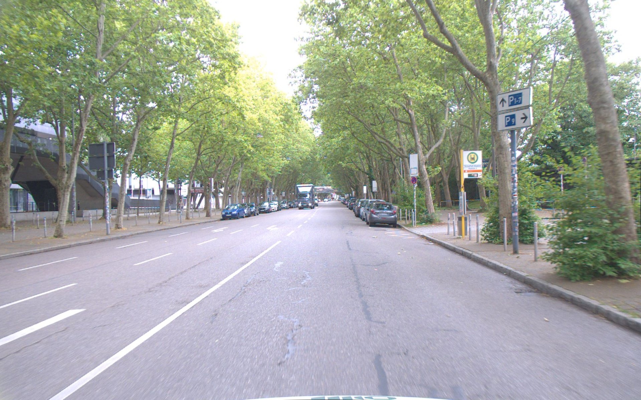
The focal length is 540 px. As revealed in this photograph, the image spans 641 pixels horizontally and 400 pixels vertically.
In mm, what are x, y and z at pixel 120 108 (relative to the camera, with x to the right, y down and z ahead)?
(-17528, -7183, 45900)

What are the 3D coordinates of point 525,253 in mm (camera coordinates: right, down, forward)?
(5336, 1452, 14382)

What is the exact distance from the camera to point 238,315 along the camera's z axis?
7.44 meters

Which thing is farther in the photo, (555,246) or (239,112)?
(239,112)

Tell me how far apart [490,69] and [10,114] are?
94.6 ft

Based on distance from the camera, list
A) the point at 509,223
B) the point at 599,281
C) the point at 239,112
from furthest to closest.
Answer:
the point at 239,112 → the point at 509,223 → the point at 599,281

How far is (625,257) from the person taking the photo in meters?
9.78

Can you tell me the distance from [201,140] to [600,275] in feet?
132

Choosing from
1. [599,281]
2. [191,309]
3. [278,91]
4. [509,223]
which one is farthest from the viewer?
[278,91]

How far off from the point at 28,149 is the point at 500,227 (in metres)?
42.0

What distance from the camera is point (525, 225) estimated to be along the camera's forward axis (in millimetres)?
17101

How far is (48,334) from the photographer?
660 cm

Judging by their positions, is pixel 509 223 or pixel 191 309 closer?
pixel 191 309

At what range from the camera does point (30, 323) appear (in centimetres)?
723

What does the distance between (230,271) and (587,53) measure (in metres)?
8.44

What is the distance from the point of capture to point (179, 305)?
824 centimetres

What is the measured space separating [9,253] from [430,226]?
20215mm

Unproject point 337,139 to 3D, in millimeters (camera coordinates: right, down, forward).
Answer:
(1119, -5369, 52876)

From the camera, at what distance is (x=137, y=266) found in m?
13.7

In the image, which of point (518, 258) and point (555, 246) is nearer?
point (555, 246)

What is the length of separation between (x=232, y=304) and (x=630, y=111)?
2198 inches

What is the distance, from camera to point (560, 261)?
11345 millimetres

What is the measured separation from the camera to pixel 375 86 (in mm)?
33493
